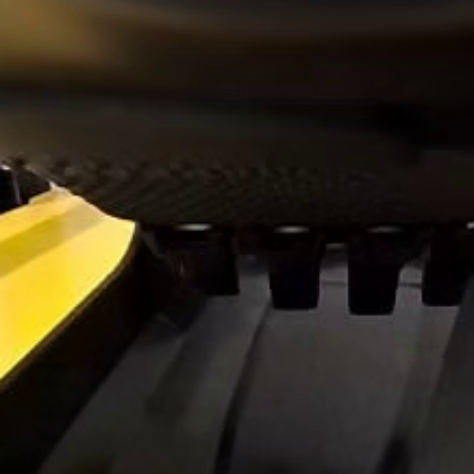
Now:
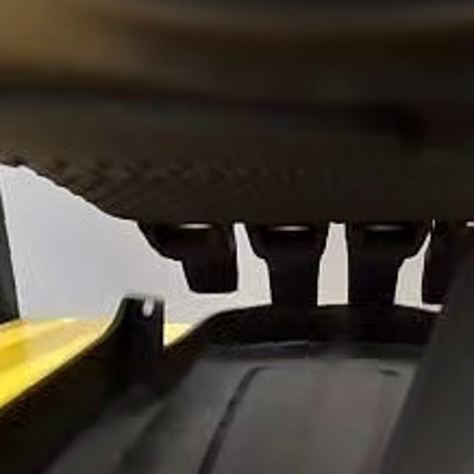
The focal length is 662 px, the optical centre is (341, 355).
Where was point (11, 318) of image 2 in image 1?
[44, 192]
